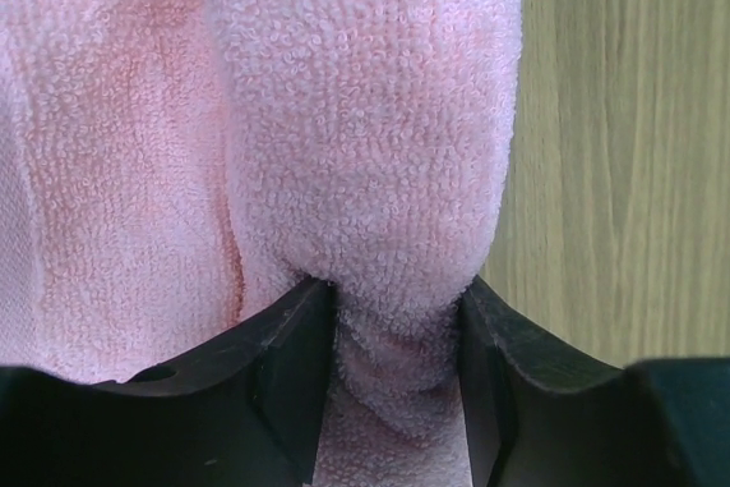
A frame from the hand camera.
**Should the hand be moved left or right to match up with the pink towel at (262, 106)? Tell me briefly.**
Left, as far as I can tell.

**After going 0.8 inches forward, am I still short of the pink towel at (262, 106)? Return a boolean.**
false

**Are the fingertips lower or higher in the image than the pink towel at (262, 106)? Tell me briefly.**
The fingertips are lower in the image.

